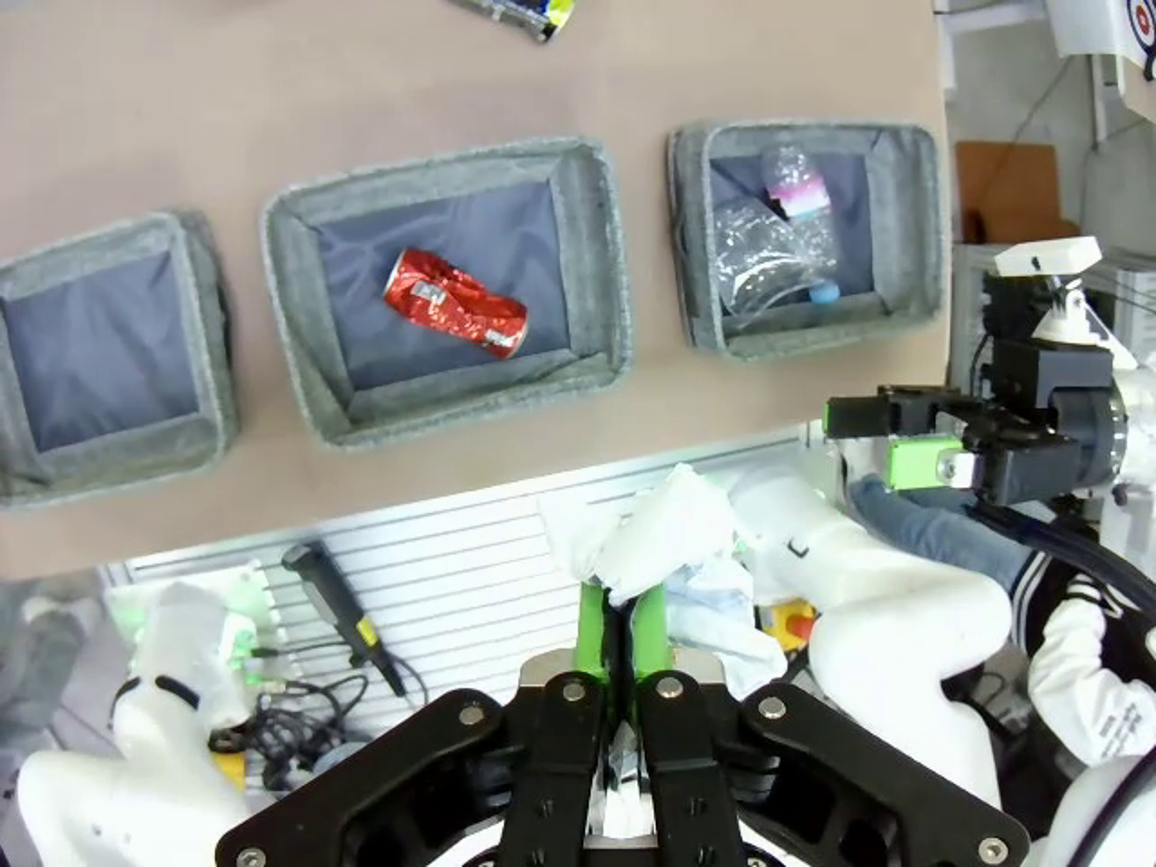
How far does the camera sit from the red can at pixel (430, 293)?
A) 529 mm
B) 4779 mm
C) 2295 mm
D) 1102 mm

A) 529 mm

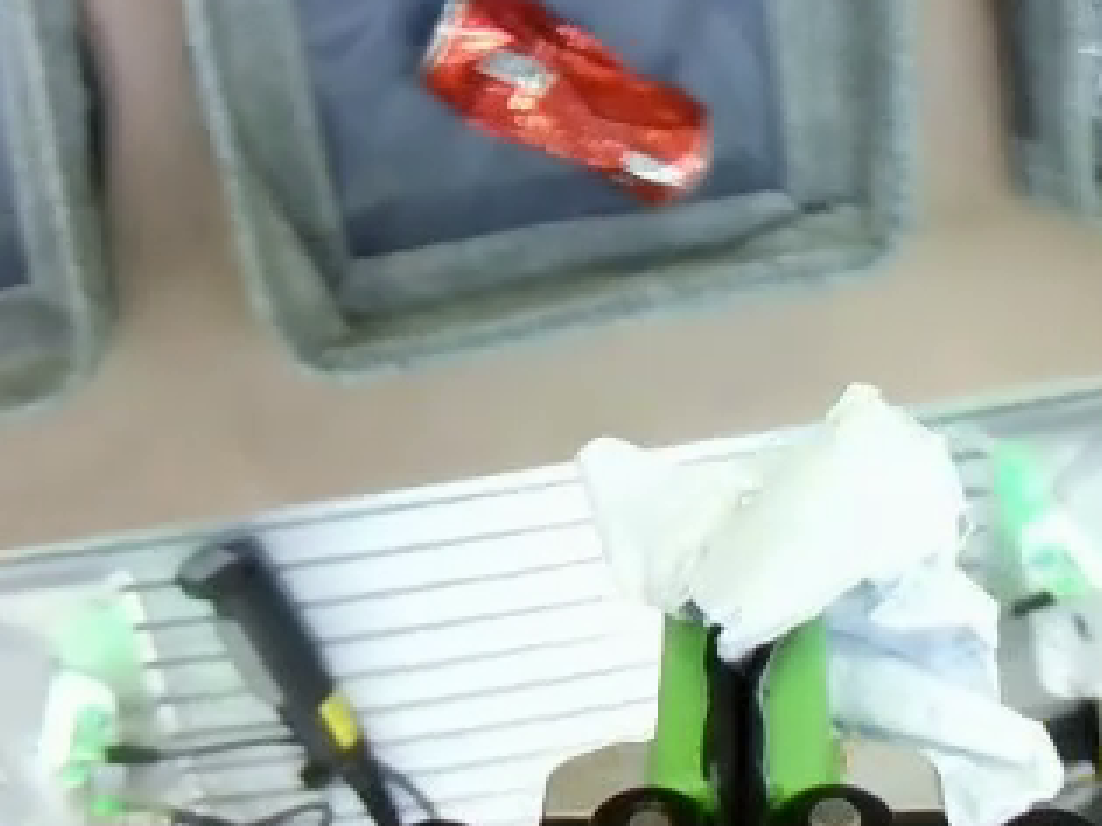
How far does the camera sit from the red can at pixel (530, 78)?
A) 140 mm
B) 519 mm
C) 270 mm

B) 519 mm

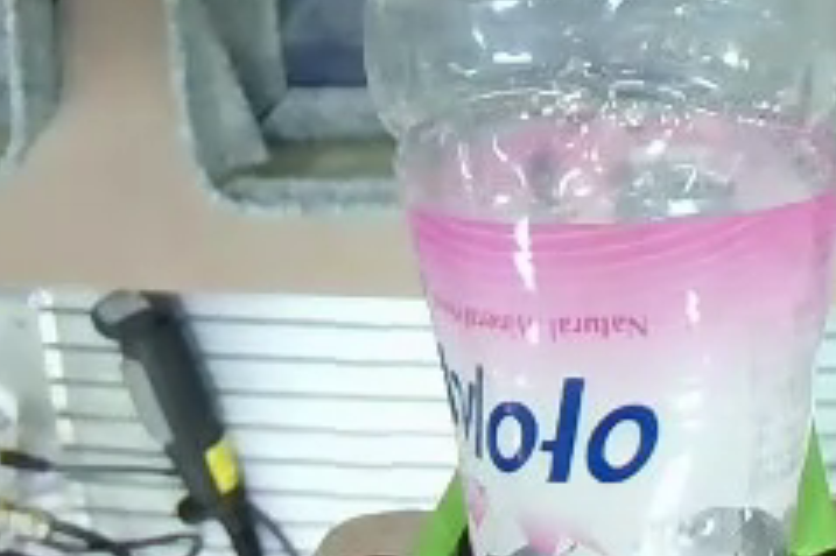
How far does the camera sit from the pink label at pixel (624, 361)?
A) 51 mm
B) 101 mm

B) 101 mm

